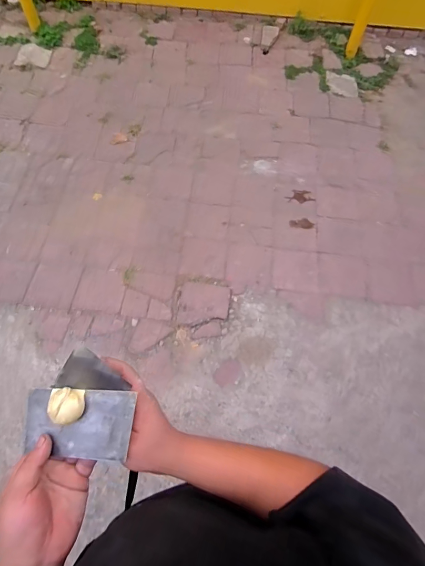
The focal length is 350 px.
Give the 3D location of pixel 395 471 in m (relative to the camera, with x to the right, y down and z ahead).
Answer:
(0.758, 0.784, 1.436)

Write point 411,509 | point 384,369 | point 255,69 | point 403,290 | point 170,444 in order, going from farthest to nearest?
1. point 255,69
2. point 403,290
3. point 384,369
4. point 411,509
5. point 170,444

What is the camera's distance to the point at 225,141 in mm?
2175

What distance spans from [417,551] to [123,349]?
1.448m

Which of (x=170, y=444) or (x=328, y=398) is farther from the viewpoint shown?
(x=328, y=398)

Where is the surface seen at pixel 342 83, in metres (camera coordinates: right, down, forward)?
(0.911, -1.406, 2.434)

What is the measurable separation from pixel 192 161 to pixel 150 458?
6.523 ft

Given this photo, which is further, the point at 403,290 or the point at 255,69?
the point at 255,69

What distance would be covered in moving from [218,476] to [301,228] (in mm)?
1712

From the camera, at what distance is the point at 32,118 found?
2280mm

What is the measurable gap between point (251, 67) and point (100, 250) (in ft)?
5.736

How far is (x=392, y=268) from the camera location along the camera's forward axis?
5.910 feet

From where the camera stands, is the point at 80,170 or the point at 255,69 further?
the point at 255,69

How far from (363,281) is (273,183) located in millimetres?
787

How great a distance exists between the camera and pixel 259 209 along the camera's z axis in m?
2.029

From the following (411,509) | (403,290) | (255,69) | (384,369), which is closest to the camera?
(411,509)

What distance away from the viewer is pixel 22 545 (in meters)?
0.350

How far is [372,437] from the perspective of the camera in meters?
1.487

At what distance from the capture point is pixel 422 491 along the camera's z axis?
1415 millimetres

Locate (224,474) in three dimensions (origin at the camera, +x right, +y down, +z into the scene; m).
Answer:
(0.015, 0.233, 0.419)

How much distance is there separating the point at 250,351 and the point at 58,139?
1797 mm

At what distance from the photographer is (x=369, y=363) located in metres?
1.623

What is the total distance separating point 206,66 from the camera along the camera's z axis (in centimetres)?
252.2
